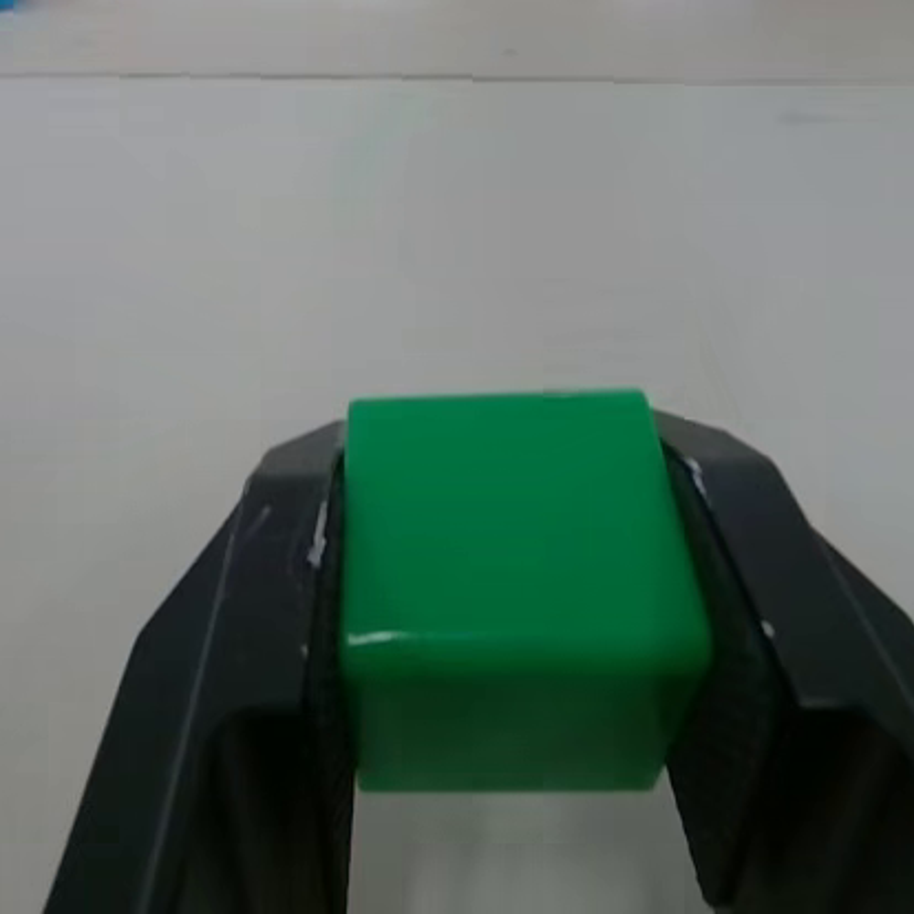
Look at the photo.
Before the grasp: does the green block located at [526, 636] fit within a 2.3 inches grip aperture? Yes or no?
yes
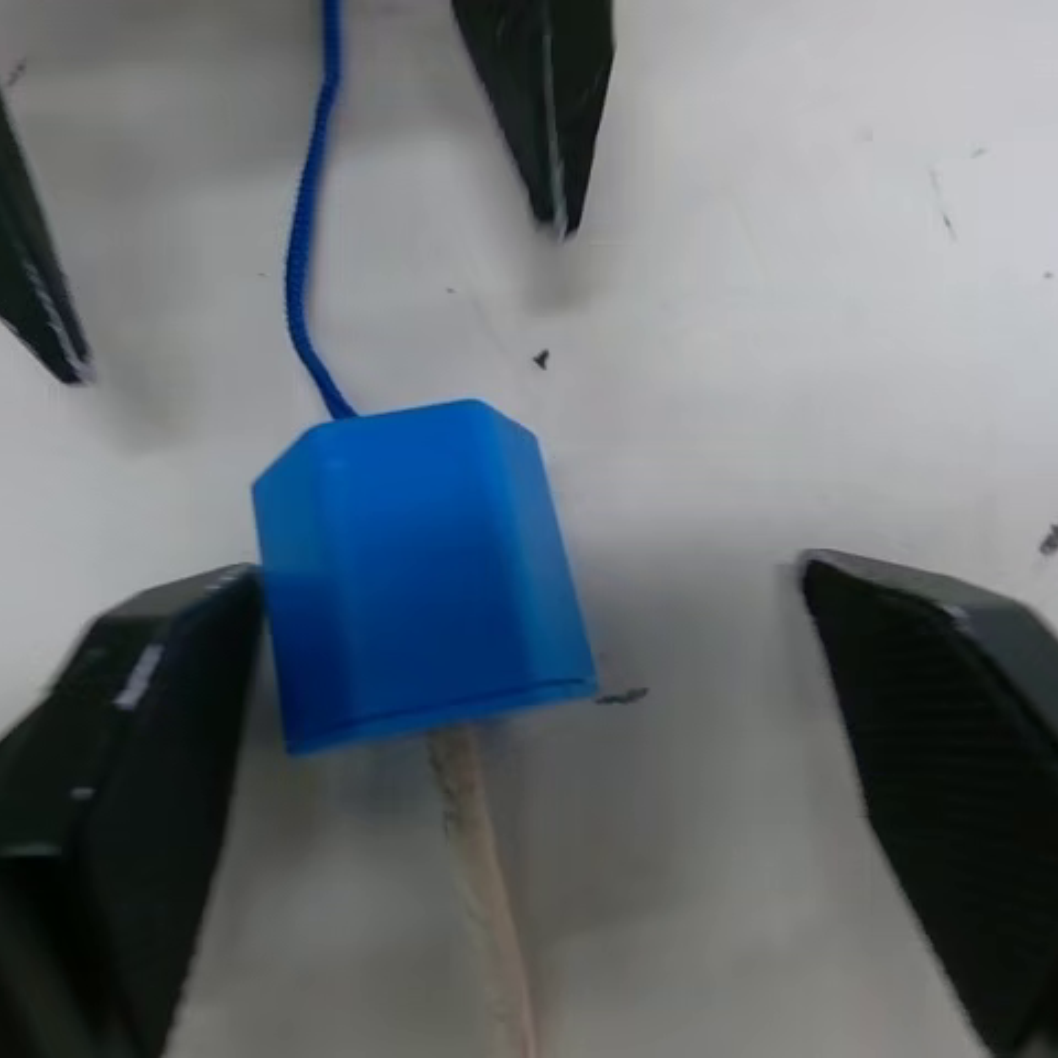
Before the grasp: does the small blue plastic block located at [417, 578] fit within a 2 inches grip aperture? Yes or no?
yes
